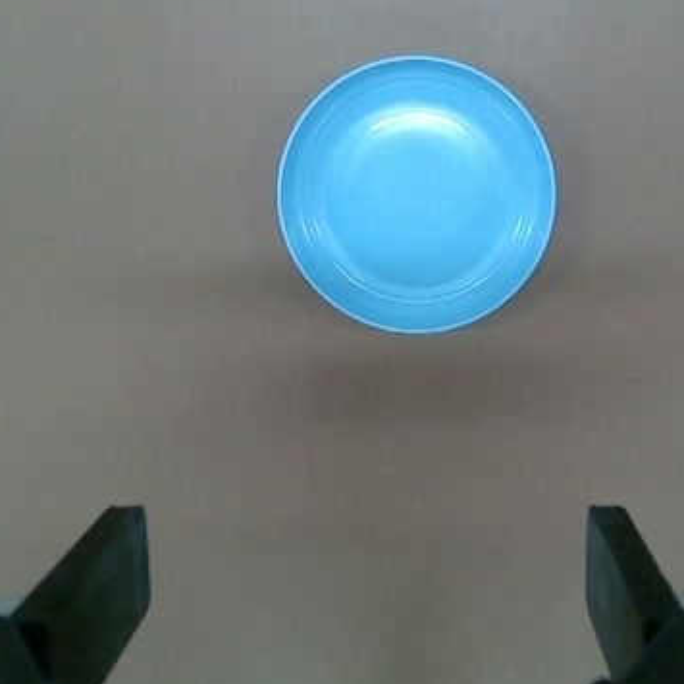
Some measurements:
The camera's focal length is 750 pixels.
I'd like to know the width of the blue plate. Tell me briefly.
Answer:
That'd be about 19.7 centimetres.
